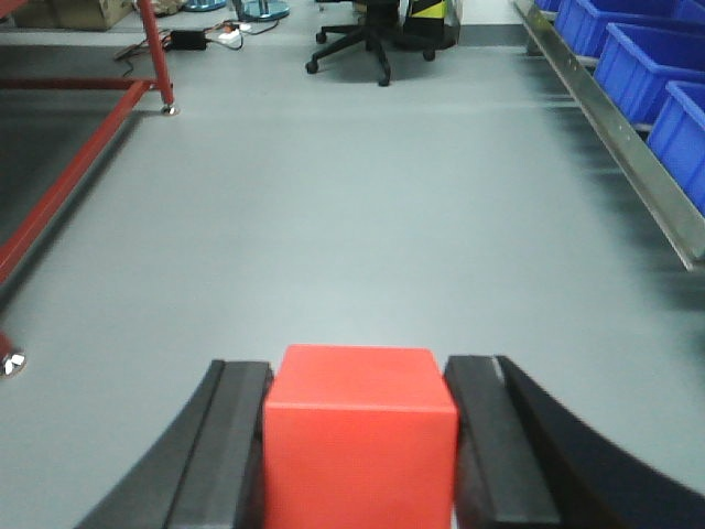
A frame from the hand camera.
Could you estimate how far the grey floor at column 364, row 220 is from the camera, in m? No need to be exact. 1.77 meters
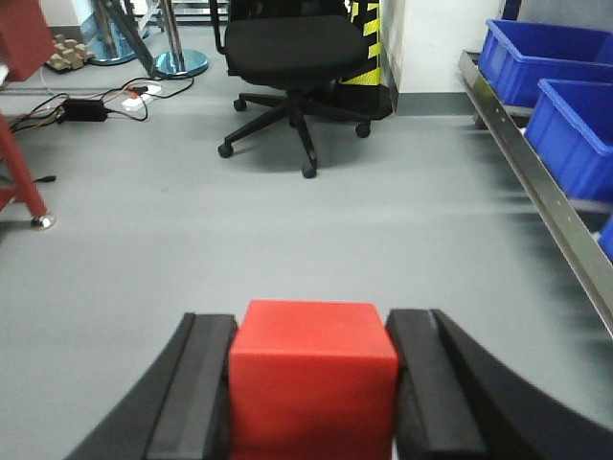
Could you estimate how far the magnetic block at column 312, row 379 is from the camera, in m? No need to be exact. 0.10 meters
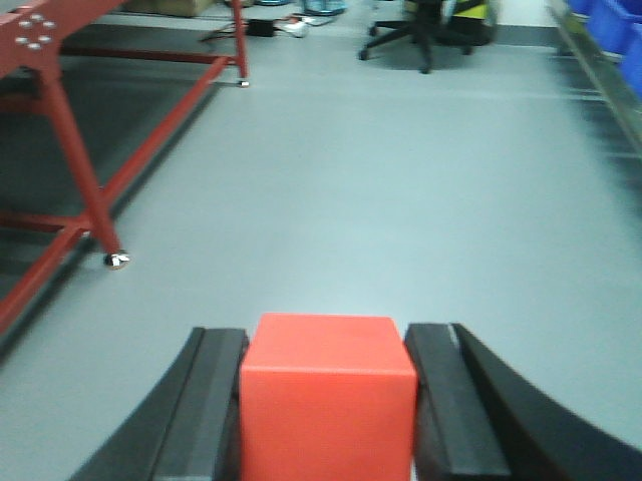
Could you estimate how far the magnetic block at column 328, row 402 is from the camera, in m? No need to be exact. 0.10 meters
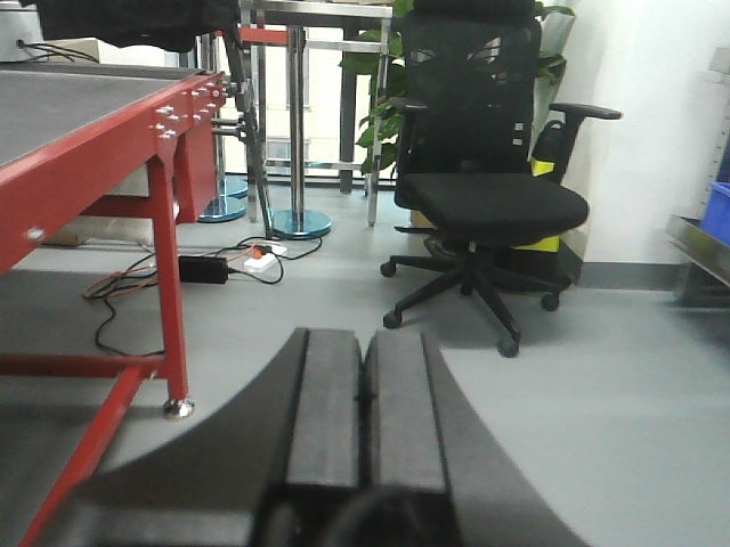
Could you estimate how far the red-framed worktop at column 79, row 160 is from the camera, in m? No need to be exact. 0.76 meters
